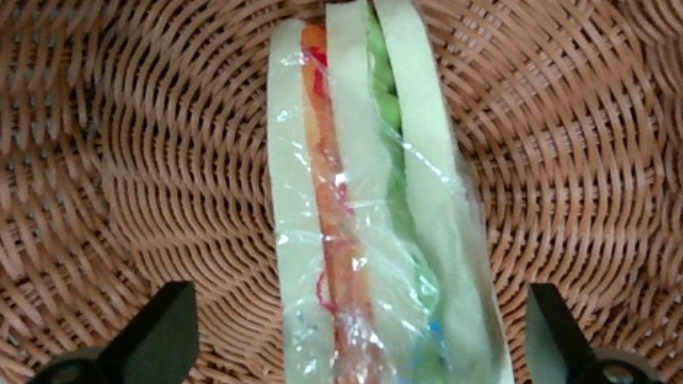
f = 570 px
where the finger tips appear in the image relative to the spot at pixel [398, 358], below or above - Above.
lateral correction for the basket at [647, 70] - Right.
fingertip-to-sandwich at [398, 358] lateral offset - Right 1.0 centimeters.
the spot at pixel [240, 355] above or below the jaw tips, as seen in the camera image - Below.
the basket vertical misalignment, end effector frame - Up 6.1 centimeters.
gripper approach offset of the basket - 3.2 centimeters.
